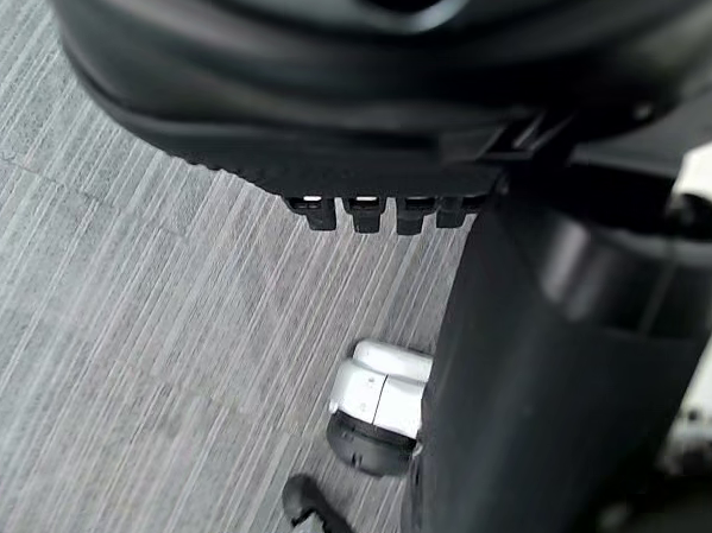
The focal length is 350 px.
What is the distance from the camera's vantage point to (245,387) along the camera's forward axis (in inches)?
23.84

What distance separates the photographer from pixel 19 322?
1.986 ft

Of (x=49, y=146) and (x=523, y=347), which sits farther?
(x=49, y=146)

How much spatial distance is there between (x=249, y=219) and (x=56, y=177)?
0.324 metres

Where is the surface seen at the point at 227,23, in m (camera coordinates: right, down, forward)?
(-0.015, -0.029, 0.045)

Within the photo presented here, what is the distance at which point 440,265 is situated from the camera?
0.644 metres

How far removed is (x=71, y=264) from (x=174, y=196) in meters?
0.197

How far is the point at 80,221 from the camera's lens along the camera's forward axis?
632 mm

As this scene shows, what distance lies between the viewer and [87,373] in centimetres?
60.0

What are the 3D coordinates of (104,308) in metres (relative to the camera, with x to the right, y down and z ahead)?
(-0.416, 0.070, 0.614)

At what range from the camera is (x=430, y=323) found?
628mm

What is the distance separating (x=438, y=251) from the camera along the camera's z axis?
0.647 metres

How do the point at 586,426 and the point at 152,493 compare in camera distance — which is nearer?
the point at 586,426

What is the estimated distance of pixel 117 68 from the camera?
0.051 m

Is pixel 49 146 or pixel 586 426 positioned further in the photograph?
pixel 49 146

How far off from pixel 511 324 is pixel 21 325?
0.793m

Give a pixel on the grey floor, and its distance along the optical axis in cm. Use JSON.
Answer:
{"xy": [121, 338], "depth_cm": 60.9}

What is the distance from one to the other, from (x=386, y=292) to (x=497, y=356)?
0.576 m
